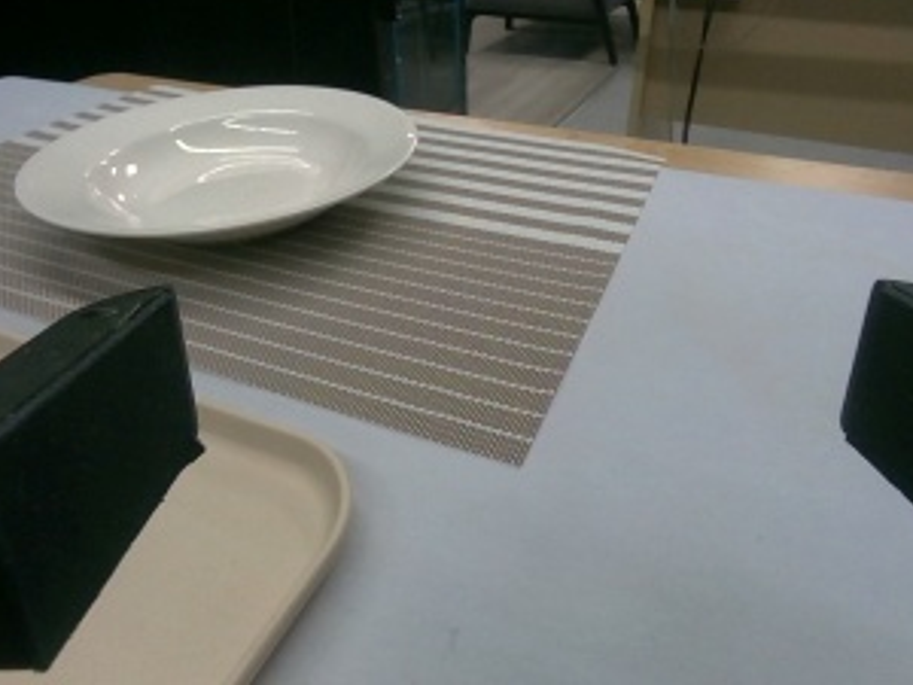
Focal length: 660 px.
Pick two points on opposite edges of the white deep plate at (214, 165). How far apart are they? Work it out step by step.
Real span ≈ 20.4 cm
Opposite edges: (16, 191), (414, 141)
Apparent span = √((414 − 16)² + (191 − 141)²) = 401 px
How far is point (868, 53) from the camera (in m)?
1.300
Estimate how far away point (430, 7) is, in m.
1.811
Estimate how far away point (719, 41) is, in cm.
138.4
